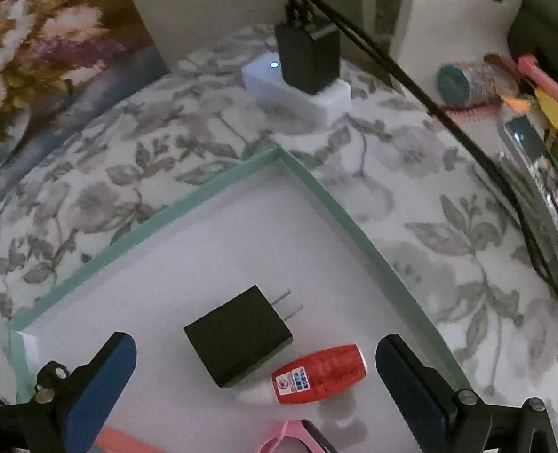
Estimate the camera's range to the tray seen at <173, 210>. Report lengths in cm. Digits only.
20

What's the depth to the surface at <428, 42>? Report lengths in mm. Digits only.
241

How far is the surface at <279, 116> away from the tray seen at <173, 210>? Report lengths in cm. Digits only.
14

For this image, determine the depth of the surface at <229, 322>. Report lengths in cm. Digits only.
15

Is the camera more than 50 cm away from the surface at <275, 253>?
No.

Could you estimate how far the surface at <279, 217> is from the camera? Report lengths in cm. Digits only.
22

